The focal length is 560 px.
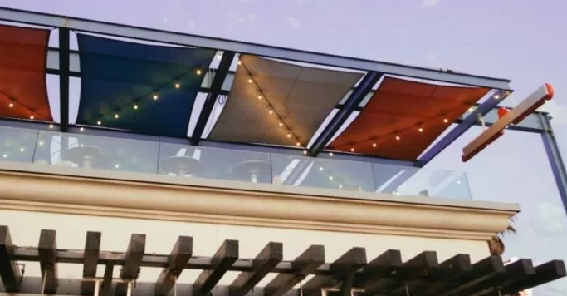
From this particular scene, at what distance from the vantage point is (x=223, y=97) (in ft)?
36.5

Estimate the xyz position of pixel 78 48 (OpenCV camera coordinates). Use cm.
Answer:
(-346, -168, 931)

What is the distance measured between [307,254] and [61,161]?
3831 mm

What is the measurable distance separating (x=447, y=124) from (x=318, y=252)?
673 centimetres

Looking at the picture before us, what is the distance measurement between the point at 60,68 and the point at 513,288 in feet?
27.2

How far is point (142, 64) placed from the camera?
970cm

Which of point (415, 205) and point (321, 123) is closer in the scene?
point (415, 205)

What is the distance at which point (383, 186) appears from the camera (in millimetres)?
9246

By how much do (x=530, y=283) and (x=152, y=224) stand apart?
16.4 ft

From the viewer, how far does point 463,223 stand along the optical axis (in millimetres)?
9005

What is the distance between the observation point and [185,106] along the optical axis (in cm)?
1101

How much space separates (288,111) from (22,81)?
16.4ft

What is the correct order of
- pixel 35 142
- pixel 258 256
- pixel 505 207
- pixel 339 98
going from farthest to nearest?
pixel 339 98, pixel 505 207, pixel 35 142, pixel 258 256

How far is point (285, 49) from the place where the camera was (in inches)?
382

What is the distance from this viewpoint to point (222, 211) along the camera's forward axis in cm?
794

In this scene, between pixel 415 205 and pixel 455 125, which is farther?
pixel 455 125

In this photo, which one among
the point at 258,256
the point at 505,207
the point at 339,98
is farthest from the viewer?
the point at 339,98

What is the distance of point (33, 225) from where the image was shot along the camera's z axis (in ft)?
23.4

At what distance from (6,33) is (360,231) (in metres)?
6.46

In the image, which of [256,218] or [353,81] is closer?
[256,218]

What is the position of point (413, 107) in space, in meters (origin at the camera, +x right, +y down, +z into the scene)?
(2.62, -0.81, 11.37)

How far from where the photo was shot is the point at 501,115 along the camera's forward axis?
11993 mm

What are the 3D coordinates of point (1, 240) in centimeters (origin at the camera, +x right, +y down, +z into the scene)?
(-272, 89, 532)
